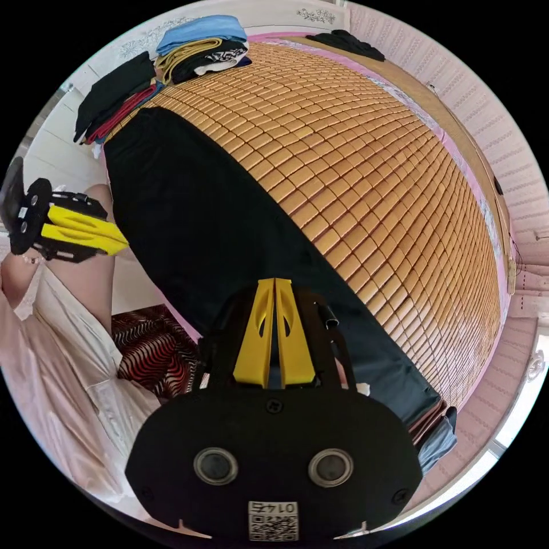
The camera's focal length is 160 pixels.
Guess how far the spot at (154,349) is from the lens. I'd say 13.0 in.
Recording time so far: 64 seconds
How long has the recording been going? The recording has been going for 64 seconds.
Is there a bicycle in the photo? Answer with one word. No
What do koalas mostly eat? Koalas mostly eat eucalyptus leaves.
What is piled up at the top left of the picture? It is a pile of folded clothes or fabric.
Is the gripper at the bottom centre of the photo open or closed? Closed, or very nearly
